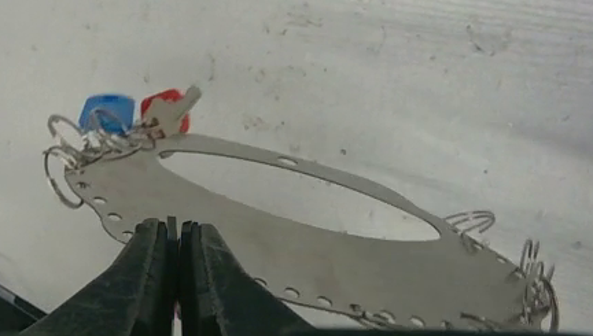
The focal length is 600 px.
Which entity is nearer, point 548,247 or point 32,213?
point 548,247

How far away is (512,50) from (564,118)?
4.3 cm

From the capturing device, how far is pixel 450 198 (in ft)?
1.166

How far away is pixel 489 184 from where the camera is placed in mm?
345

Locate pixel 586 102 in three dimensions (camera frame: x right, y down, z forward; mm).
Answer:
(140, -33, 320)

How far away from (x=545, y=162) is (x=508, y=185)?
22mm

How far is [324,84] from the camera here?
38.1 centimetres

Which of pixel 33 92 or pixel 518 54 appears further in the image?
pixel 33 92

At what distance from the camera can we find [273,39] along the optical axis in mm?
393

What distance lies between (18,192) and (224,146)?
24.2cm

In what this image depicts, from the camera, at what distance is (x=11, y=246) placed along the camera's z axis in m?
0.545

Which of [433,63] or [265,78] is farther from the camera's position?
[265,78]

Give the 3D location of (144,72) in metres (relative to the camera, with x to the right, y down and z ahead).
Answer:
(-0.117, -0.074, 0.445)

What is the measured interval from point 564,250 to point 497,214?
3.5 centimetres

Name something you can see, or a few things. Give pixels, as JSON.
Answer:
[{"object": "pinched keyring", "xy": [271, 250]}]

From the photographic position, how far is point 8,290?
0.557 m

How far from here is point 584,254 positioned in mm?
329

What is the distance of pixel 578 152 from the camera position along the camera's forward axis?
32.5 centimetres
